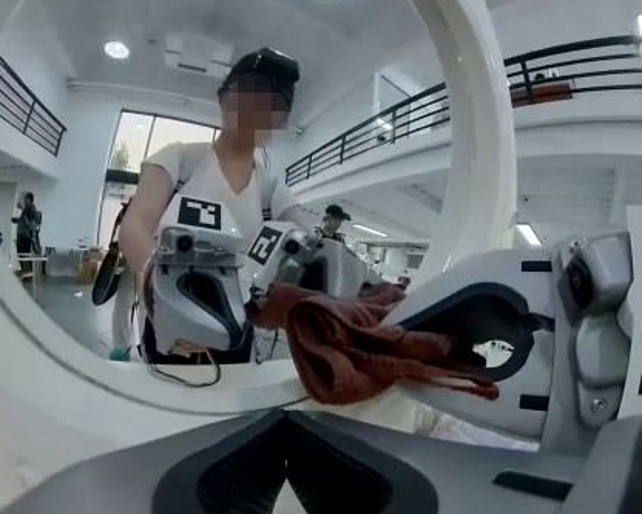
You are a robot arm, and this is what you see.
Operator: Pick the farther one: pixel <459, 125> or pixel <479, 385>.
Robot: pixel <459, 125>
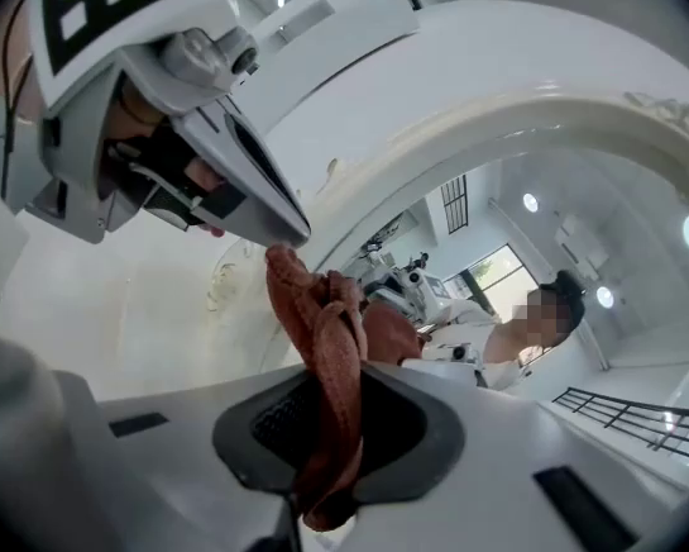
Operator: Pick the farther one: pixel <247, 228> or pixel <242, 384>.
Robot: pixel <247, 228>
